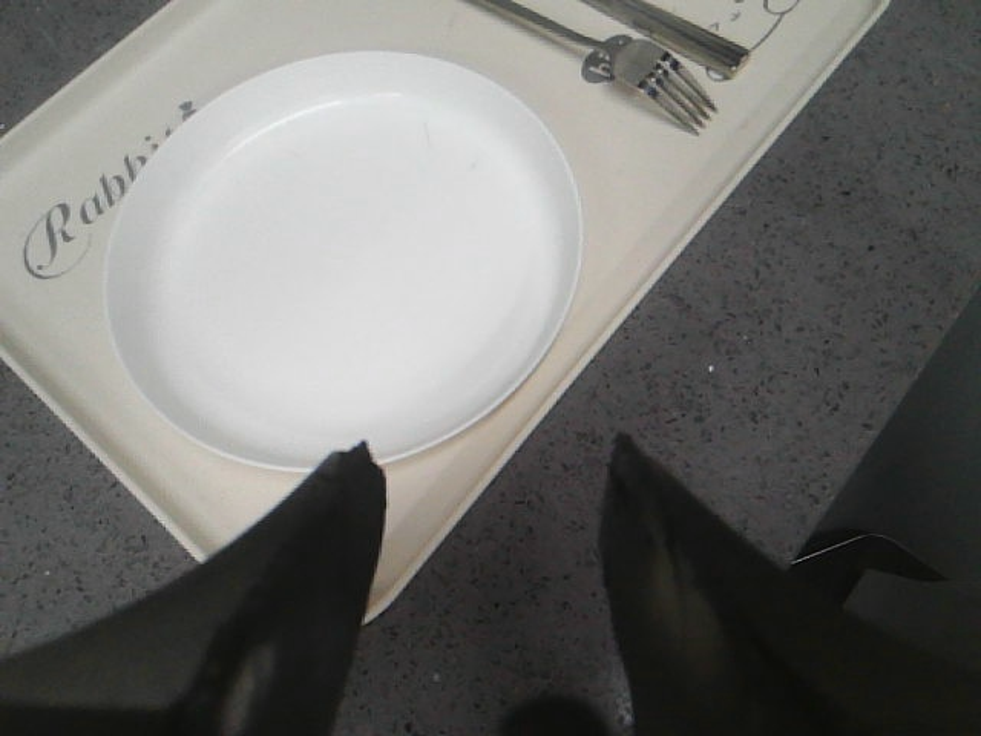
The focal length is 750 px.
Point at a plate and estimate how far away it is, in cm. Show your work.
Pixel: (345, 252)
Edges: (107, 285), (579, 233)
Size in pixels = sqrt((579 - 107)^2 + (285 - 233)^2) = 475 px
True size ≈ 18.3 cm
Depth = focal length * true size / size in pixels = 750 * 18.3 / 475 = 28.9 cm
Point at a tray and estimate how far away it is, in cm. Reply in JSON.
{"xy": [652, 180], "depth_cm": 31.1}
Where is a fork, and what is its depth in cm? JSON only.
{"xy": [638, 65], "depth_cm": 32.8}
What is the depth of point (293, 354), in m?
0.290
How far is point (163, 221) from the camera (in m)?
0.312
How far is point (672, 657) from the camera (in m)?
0.091
